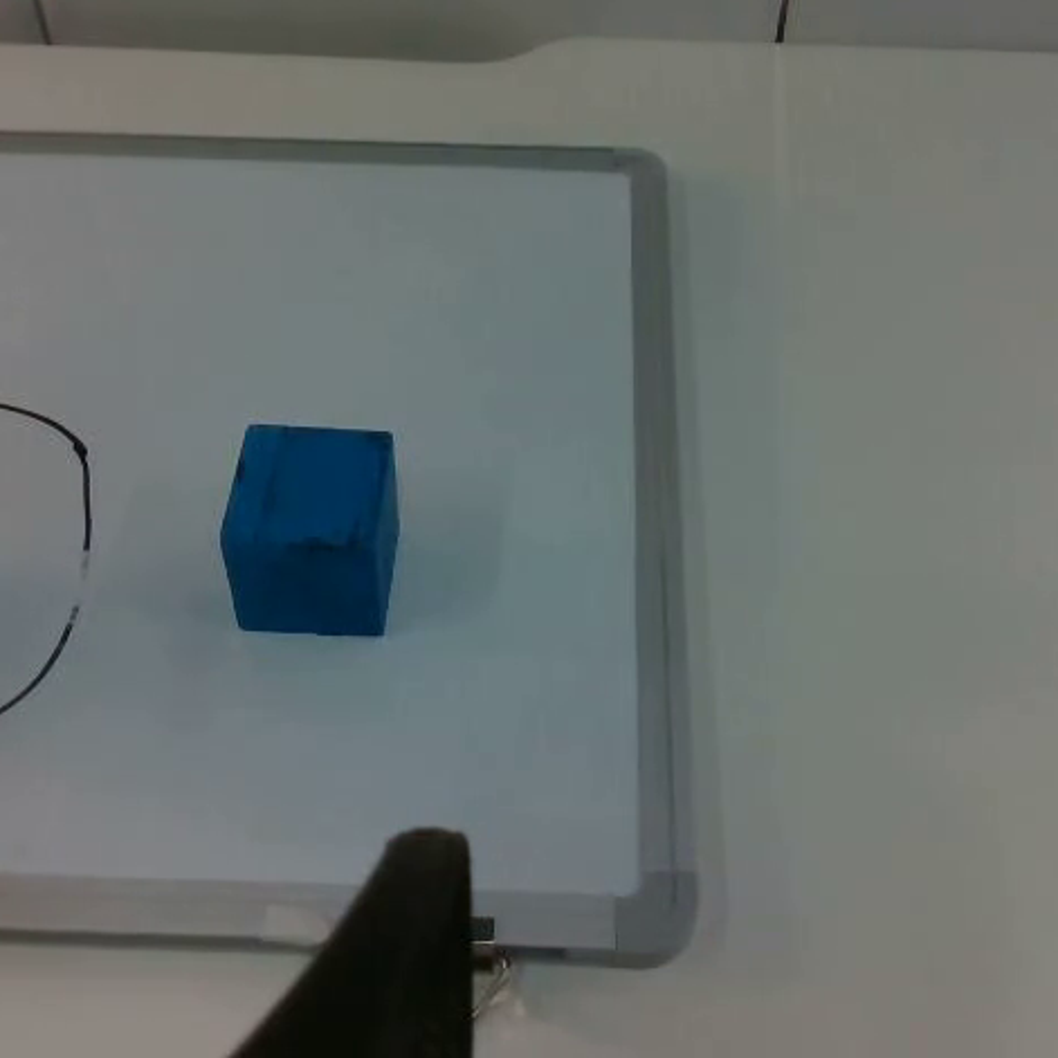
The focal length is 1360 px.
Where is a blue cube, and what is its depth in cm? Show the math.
Location: (311, 524)
Opposite edges: (304, 631), (315, 427)
Size in pixels = √((315 − 304)² + (631 − 427)²) = 204 px
Real size ≈ 6.8 cm
Distance = focal length × real size / size in pixels = 1360 × 6.8 / 204 = 45.3 cm
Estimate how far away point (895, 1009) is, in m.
0.388
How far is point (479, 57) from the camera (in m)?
0.747
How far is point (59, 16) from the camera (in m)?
0.745
